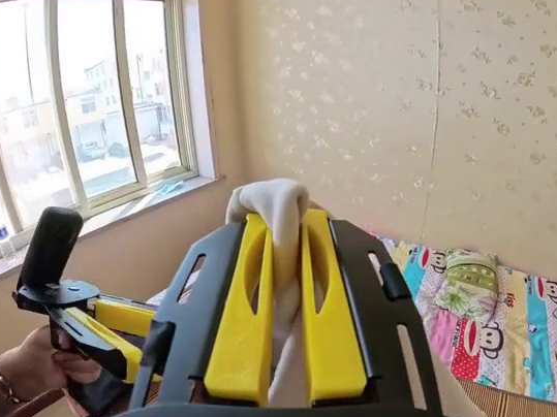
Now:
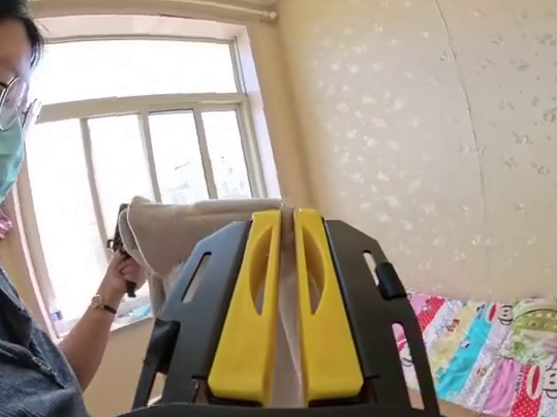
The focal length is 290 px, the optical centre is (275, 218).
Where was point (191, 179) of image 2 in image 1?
[104, 82]
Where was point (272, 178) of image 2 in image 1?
[198, 85]
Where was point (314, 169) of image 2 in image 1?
[247, 79]
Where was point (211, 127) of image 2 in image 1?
[132, 19]
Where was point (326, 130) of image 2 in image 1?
[267, 37]
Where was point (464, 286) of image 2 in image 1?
[397, 226]
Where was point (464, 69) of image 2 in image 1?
[444, 5]
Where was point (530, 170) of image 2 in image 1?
[490, 125]
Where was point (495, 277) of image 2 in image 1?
[431, 222]
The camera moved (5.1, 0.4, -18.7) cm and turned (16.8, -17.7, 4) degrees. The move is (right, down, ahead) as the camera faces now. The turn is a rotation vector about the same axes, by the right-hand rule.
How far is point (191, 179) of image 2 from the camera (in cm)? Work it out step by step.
In image 1: (104, 82)
Lens distortion: too large to triangulate
Depth by eye ≈ 171.3 cm
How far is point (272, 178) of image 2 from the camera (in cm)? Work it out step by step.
In image 1: (198, 85)
Lens distortion: too large to triangulate
Depth by eye ≈ 184.8 cm
